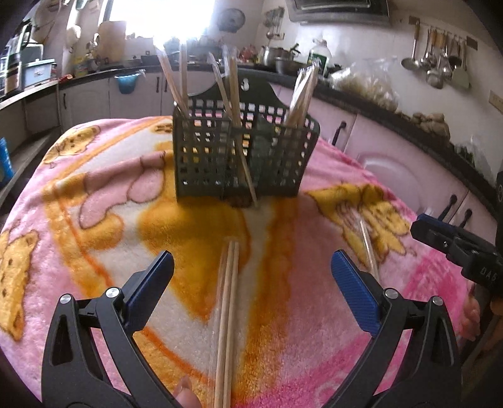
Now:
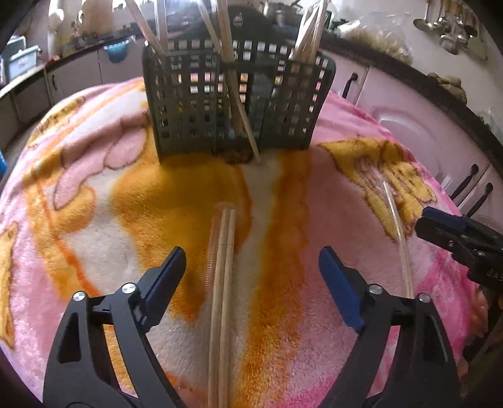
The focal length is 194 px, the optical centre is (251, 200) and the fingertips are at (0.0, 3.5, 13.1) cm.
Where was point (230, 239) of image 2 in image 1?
[235, 263]
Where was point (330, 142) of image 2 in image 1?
[315, 190]
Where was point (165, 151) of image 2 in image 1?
[182, 193]
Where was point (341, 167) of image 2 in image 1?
[323, 211]
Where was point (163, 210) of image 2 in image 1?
[182, 239]
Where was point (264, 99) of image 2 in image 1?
[263, 157]
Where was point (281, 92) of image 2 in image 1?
[276, 151]
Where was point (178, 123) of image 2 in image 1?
[195, 172]
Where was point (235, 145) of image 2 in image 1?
[238, 193]
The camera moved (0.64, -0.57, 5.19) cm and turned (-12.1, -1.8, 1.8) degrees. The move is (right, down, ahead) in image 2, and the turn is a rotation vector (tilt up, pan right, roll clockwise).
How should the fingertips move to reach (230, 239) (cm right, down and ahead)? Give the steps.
Same point in image 1: (235, 263)
Lens distortion: too large to triangulate
Depth ~ 13.4 cm
Right of the camera = (x - centre x) * depth / focal length = (230 - 251) * 13.4 / 194 = -1.5 cm
Down from the camera = (y - centre y) * depth / focal length = (239 - 200) * 13.4 / 194 = 2.7 cm
From the fingertips = (right, down, depth) - fingertips = (-1.5, 2.7, 13.4) - (0.0, 3.5, 13.1) = (-1.5, -0.8, 0.3) cm
Between the fingers? maybe
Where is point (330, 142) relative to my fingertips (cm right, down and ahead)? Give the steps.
Same point in image 1: (315, 190)
Lens distortion: small
Without the rotation = (315, 190) rotated by (12.1, 1.8, -1.8) degrees = (323, 145)
Disparity in x = 323 - 330 = -7 px, too small to triangulate
Depth ~ 23.1 cm
Right of the camera ~ 10.3 cm
Down from the camera ~ -7.5 cm
From the fingertips = (right, down, depth) - fingertips = (10.3, -7.5, 23.1) - (0.0, 3.5, 13.1) = (10.3, -11.0, 10.0) cm
Between the fingers? no
